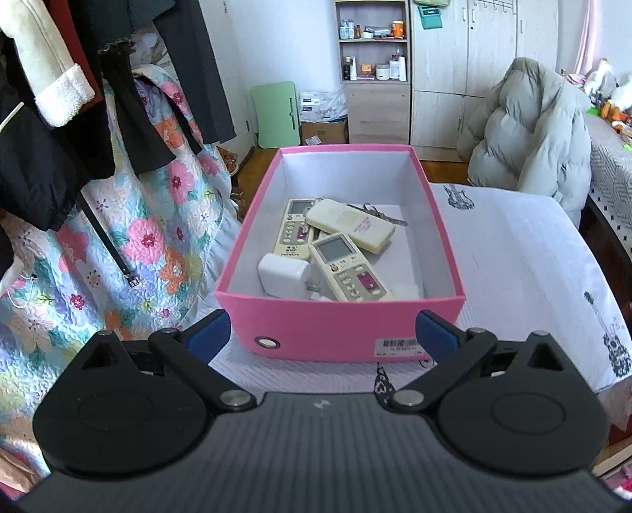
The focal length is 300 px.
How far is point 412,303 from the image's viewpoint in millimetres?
198

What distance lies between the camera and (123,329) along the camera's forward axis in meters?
0.71

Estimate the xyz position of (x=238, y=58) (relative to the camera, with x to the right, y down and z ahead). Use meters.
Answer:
(-0.633, -1.457, 1.939)

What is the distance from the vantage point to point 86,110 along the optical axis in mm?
419

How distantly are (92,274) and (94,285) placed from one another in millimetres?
31

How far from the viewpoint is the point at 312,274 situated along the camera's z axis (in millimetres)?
325

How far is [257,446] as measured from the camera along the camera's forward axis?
45 millimetres

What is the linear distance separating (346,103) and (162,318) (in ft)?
5.65

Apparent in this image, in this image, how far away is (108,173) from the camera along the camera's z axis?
20.65 inches

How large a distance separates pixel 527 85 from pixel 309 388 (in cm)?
108.4

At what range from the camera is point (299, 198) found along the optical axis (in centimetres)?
47.2

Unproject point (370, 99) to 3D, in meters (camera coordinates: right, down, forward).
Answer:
(0.348, -0.967, 1.798)

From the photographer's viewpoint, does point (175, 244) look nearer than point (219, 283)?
No

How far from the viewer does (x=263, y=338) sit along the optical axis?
0.25 m

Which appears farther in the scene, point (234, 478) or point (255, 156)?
point (255, 156)

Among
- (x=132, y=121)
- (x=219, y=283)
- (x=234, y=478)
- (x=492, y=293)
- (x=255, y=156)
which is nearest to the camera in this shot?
(x=234, y=478)

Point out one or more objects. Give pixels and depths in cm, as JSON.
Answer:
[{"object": "grey puffer coat", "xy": [529, 130], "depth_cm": 76.1}, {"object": "plain cream remote", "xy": [352, 230], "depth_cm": 37.6}, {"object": "floral quilt", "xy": [150, 221], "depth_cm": 76.0}, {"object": "white cloth", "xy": [514, 257], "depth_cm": 35.5}, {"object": "pink box", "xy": [340, 324], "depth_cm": 22.2}, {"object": "white charger", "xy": [281, 275], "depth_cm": 31.0}]

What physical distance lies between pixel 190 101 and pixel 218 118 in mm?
136
